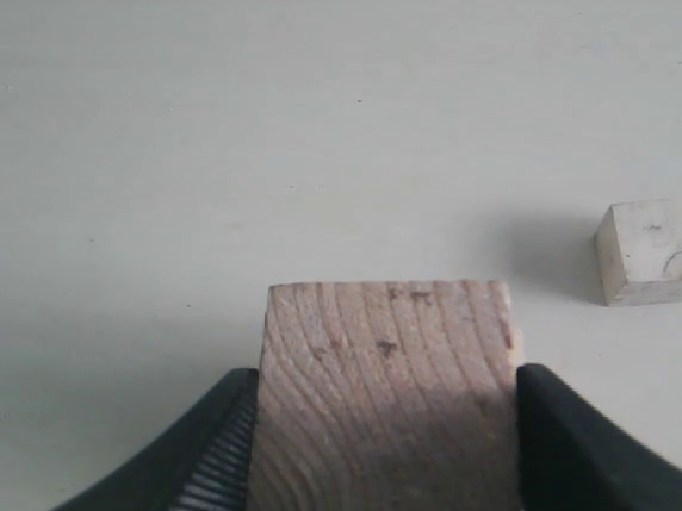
Q1. Suppose you drive the end effector forward by 30 centimeters. Would you still come up short of the small cube near <652, 247>?
1. Yes
2. No
A1. 2

Q2. hmm, the small cube near <652, 247>... left of my hand or right?
1. right
2. left
A2. 1

